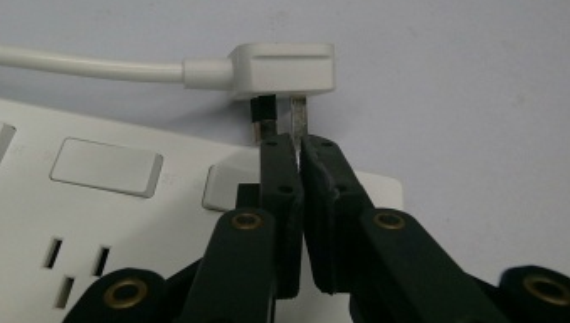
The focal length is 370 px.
what's the real distance the power strip located at (41, 214) to the white plug located at (281, 69)
They're about 0.083 meters apart.
Along the viewing direction, how far away is the white plug located at (281, 69)?
I'd say 0.119 meters.
What is the distance between the camera and the spot at (506, 14)?
0.203 meters, roughly.
What's the 3D distance the spot at (279, 147) to the spot at (320, 301)?
Roughly 0.045 meters.
From the camera, how far is the power strip located at (41, 214)?
Somewhere near 0.096 meters.
From this vantage point, how far off is the spot at (513, 10)?
0.205 meters or so.
